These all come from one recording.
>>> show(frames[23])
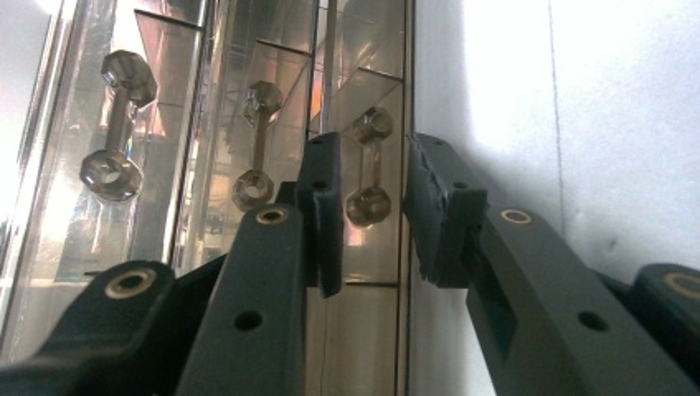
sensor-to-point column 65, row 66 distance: 9 cm
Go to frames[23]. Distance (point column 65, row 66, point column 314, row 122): 6 cm
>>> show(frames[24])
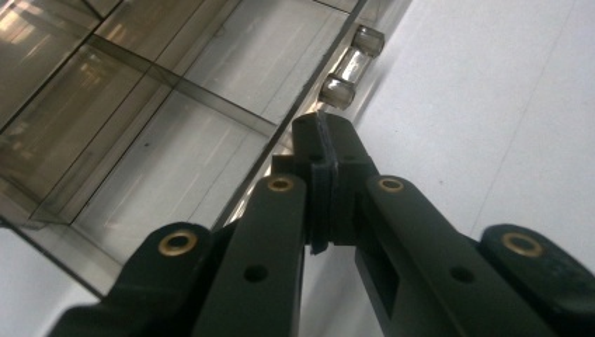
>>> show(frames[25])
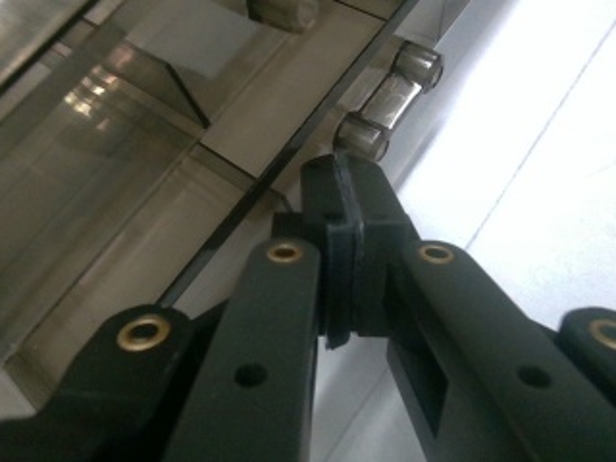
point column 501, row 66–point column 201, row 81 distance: 9 cm
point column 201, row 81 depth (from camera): 8 cm
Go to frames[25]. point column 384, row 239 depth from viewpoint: 8 cm
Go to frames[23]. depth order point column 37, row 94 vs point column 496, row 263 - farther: point column 37, row 94
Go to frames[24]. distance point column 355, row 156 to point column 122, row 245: 10 cm
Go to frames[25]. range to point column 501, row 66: 12 cm
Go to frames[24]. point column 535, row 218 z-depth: 10 cm
